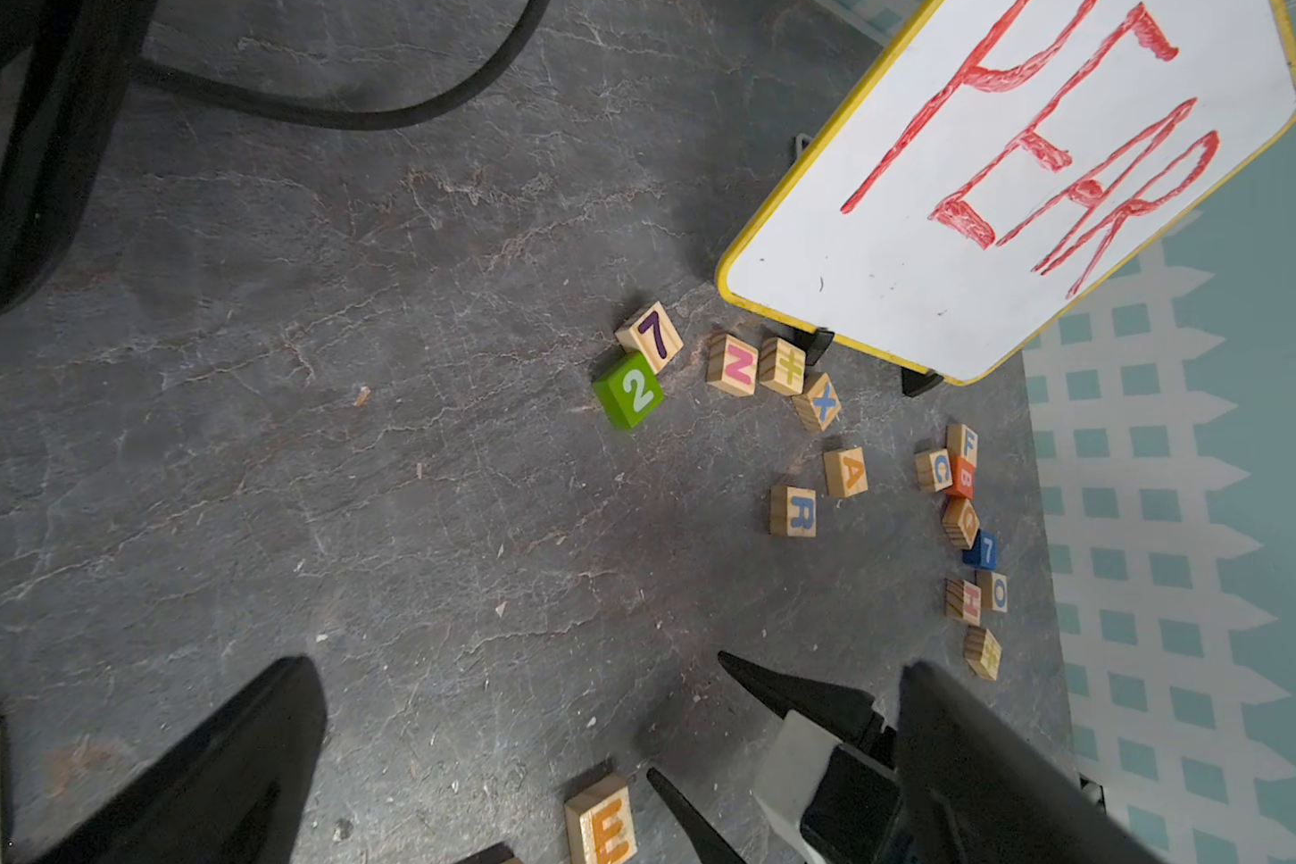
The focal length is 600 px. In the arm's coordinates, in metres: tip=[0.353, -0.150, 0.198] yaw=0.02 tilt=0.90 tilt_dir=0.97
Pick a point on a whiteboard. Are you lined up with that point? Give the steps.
Whiteboard: at (1092, 72)
Going straight down, the gripper lands at: (332, 578)
Error right in the image ≈ 0.322 m
Error up in the image ≈ 0.238 m
Image right, in the arm's axes = (cos(yaw), sin(yaw)) = (cos(0.02), sin(0.02)) = (1.000, 0.020)
Image up, in the arm's axes = (-sin(yaw), cos(yaw)) = (-0.020, 1.000)
Move = error right × image right + error up × image up = 0.322 × (1.000, 0.020) + 0.238 × (-0.020, 1.000) = (0.317, 0.244) m
New position = tip + move = (0.353, -0.150) + (0.317, 0.244) = (0.670, 0.094) m
Distance to move = √(0.317² + 0.244²) = 0.400 m
Lined up (within 0.02 m)? 0.400 ≥ 0.02, so no
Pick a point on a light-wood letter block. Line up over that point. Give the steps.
Light-wood letter block: at (730, 374)
Going straight down, the gripper lands at: (332, 578)
Error right in the image ≈ 0.219 m
Error up in the image ≈ 0.099 m
Image right, in the arm's axes = (cos(yaw), sin(yaw)) = (cos(0.02), sin(0.02)) = (1.000, 0.020)
Image up, in the arm's axes = (-sin(yaw), cos(yaw)) = (-0.020, 1.000)
Move = error right × image right + error up × image up = 0.219 × (1.000, 0.020) + 0.099 × (-0.020, 1.000) = (0.217, 0.103) m
New position = tip + move = (0.353, -0.150) + (0.217, 0.103) = (0.570, -0.047) m
Distance to move = √(0.217² + 0.103²) = 0.240 m
Already lined up (within 0.02 m)? 0.240 ≥ 0.02, so no
